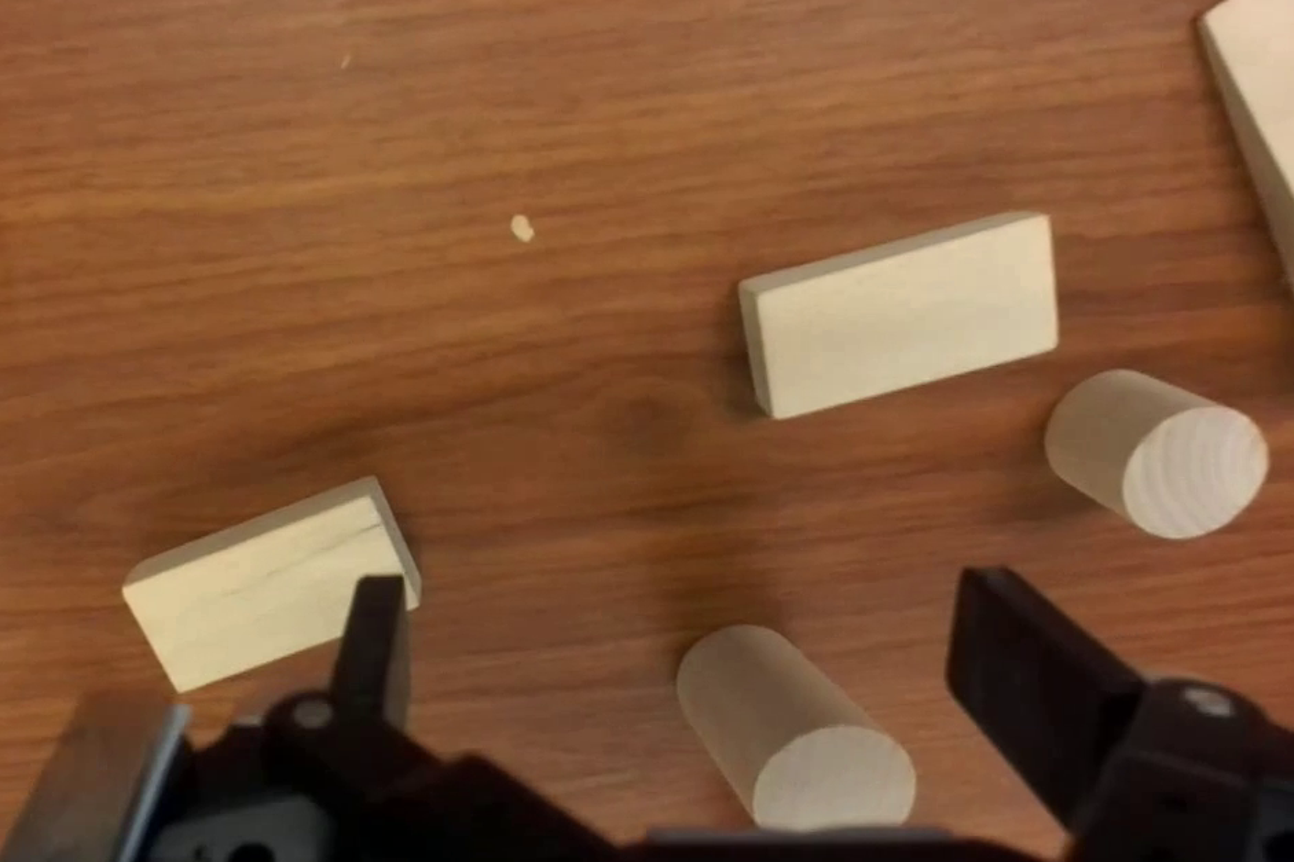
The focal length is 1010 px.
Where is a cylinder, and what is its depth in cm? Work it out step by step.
Position in the image: (817, 771)
Opposite edges: (738, 796), (839, 688)
Span in pixels = sqrt((839 - 738)**2 + (796 - 688)**2) = 148 px
Real span ~ 3.1 cm
Depth = focal length * real span / span in pixels = 1010 * 3.1 / 148 = 21.2 cm
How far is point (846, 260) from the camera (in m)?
0.212
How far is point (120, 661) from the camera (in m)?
0.251
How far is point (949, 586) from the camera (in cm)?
25.0
